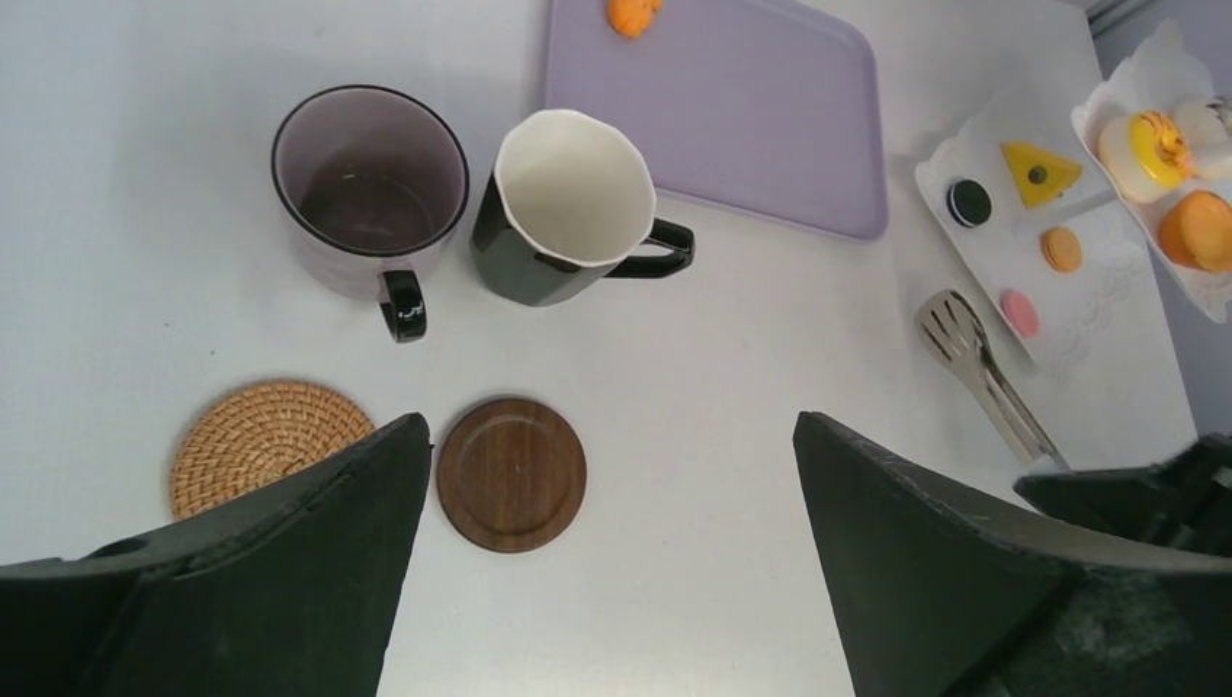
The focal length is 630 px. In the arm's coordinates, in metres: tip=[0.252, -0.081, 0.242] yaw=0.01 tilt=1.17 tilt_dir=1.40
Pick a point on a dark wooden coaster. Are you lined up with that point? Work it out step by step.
Dark wooden coaster: pixel (510, 471)
Spot straight below the gripper: (459, 478)
Gap right in the image ≈ 0.029 m
Gap up in the image ≈ 0.005 m
Image right, in the arm's axes = (cos(yaw), sin(yaw)) = (cos(0.01), sin(0.01)) = (1.000, 0.010)
Image up, in the arm's axes = (-sin(yaw), cos(yaw)) = (-0.010, 1.000)
Move = gap right · image right + gap up · image up = 0.029 · (1.000, 0.010) + 0.005 · (-0.010, 1.000) = (0.029, 0.005) m
New position = tip + move = (0.252, -0.081) + (0.029, 0.005) = (0.281, -0.076) m
Length of the move = √(0.029² + 0.005²) = 0.029 m
Lined up (within 0.02 m)? 0.029 ≥ 0.02, so no
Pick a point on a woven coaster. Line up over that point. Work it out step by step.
Woven coaster: pixel (279, 424)
Spot straight below the gripper: (459, 478)
Gap right in the image ≈ -0.096 m
Gap up in the image ≈ 0.026 m
Image right, in the arm's axes = (cos(yaw), sin(yaw)) = (cos(0.01), sin(0.01)) = (1.000, 0.010)
Image up, in the arm's axes = (-sin(yaw), cos(yaw)) = (-0.010, 1.000)
Move = gap right · image right + gap up · image up = -0.096 · (1.000, 0.010) + 0.026 · (-0.010, 1.000) = (-0.096, 0.025) m
New position = tip + move = (0.252, -0.081) + (-0.096, 0.025) = (0.156, -0.056) m
Length of the move = √((-0.096)² + 0.025²) = 0.099 m
Lined up to begin with (within 0.02 m)? 0.099 ≥ 0.02, so no
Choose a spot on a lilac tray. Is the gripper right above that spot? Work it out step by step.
Lilac tray: pixel (737, 93)
Spot straight below the gripper: (459, 478)
Gap right in the image ≈ 0.204 m
Gap up in the image ≈ 0.310 m
Image right, in the arm's axes = (cos(yaw), sin(yaw)) = (cos(0.01), sin(0.01)) = (1.000, 0.010)
Image up, in the arm's axes = (-sin(yaw), cos(yaw)) = (-0.010, 1.000)
Move = gap right · image right + gap up · image up = 0.204 · (1.000, 0.010) + 0.310 · (-0.010, 1.000) = (0.201, 0.312) m
New position = tip + move = (0.252, -0.081) + (0.201, 0.312) = (0.453, 0.231) m
Length of the move = √(0.201² + 0.312²) = 0.371 m
Lined up (within 0.02 m)? 0.371 ≥ 0.02, so no
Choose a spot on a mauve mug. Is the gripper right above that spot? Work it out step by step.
Mauve mug: pixel (369, 159)
Spot straight below the gripper: (459, 478)
Gap right in the image ≈ -0.064 m
Gap up in the image ≈ 0.176 m
Image right, in the arm's axes = (cos(yaw), sin(yaw)) = (cos(0.01), sin(0.01)) = (1.000, 0.010)
Image up, in the arm's axes = (-sin(yaw), cos(yaw)) = (-0.010, 1.000)
Move = gap right · image right + gap up · image up = -0.064 · (1.000, 0.010) + 0.176 · (-0.010, 1.000) = (-0.066, 0.175) m
New position = tip + move = (0.252, -0.081) + (-0.066, 0.175) = (0.186, 0.094) m
Length of the move = √((-0.066)² + 0.175²) = 0.187 m
Lined up (within 0.02 m)? 0.187 ≥ 0.02, so no
